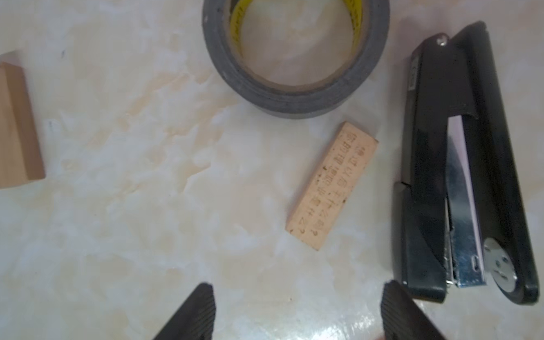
Which one's further back, the spot at <203, 287> or the spot at <477, 71>? Reply in plain English. -> The spot at <477, 71> is more distant.
How far is the spot at <376, 235> from me, looking through this camera in centimetres? Reply in plain English. -> Approximately 18.5 cm.
depth from camera for the spot at <493, 153>
In centimetres, please. Reply in plain English. -> 14.3 cm.
Find the depth of the spot at <492, 292>. In centimetres, please. Reply in plain English. -> The camera is 18.0 cm from the spot at <492, 292>.
Could you work out the distance between the spot at <492, 292> and the spot at <172, 99> in centimetres? Reply in plain English. -> Just about 24.7 cm.
